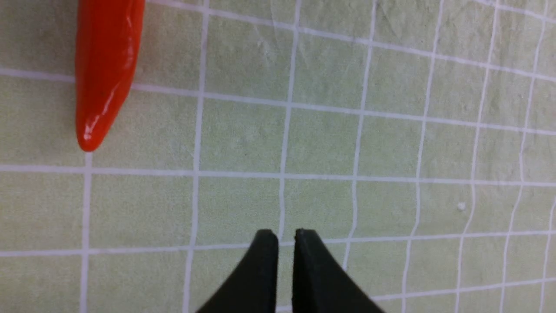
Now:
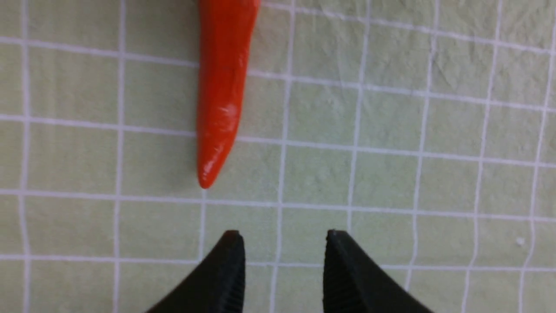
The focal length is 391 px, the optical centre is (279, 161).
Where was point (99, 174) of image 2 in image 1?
out of view
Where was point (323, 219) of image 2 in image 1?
[250, 190]
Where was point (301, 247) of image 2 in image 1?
[225, 224]
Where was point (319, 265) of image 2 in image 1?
[246, 245]
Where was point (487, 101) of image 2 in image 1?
[432, 54]
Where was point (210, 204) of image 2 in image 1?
[98, 174]
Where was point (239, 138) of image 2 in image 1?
[138, 86]
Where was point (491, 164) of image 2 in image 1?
[434, 124]
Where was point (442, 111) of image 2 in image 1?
[385, 63]
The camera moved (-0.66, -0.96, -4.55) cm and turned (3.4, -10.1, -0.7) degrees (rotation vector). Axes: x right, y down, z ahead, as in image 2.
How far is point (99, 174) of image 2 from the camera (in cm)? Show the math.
Same point in image 1: out of view, so can't triangulate
Estimated depth ≈ 22.0 cm
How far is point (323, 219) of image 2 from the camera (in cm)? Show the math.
Same point in image 1: (250, 190)
Lens distortion: small
Corrected for the turn = (250, 190) rotated by (-3.4, 10.1, 0.7) degrees = (319, 214)
Shift in y = 214 - 219 = -5 px, too small to triangulate
Estimated depth ≈ 25.5 cm
